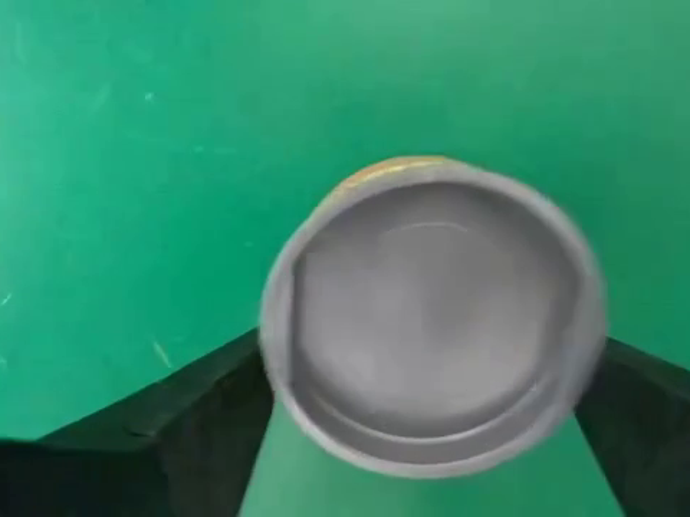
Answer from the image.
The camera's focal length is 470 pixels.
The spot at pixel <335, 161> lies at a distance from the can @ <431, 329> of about 50 mm.
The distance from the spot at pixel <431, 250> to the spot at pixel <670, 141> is 76 mm.
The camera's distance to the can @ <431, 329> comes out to 95 mm.
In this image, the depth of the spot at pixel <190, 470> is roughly 68 mm.
